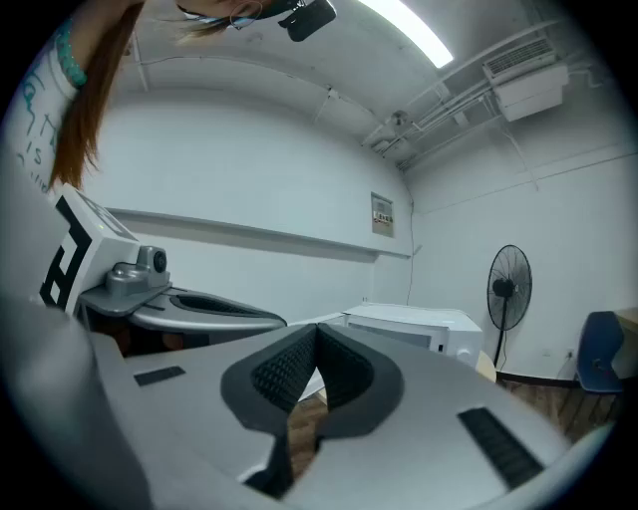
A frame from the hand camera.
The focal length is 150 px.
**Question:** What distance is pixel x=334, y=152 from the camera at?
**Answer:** 1.60 m

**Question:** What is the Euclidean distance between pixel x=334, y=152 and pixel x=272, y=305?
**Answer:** 1.79 m

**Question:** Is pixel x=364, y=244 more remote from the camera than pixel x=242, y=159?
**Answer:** Yes

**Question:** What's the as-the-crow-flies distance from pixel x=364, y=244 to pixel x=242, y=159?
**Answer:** 1.47 m

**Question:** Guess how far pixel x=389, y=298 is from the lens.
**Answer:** 1.79 m

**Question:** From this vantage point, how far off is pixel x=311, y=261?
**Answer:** 1.48 m

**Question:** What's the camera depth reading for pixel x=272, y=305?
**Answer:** 1.27 m

